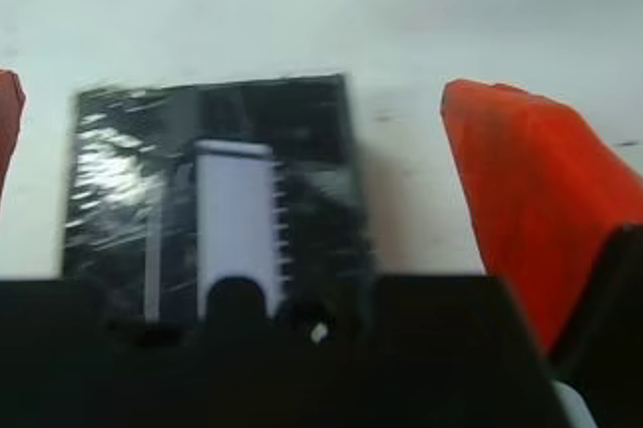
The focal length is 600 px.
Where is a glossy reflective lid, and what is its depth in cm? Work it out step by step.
Pixel: (212, 168)
Edge pixels: (68, 213), (360, 195)
Apparent span = √((360 - 68)² + (213 - 195)²) = 293 px
Real span ≈ 5.3 cm
Depth = focal length × real span / apparent span = 600 × 5.3 / 293 = 10.9 cm
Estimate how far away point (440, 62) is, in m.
0.138
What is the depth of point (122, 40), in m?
0.150
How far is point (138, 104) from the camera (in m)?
0.118
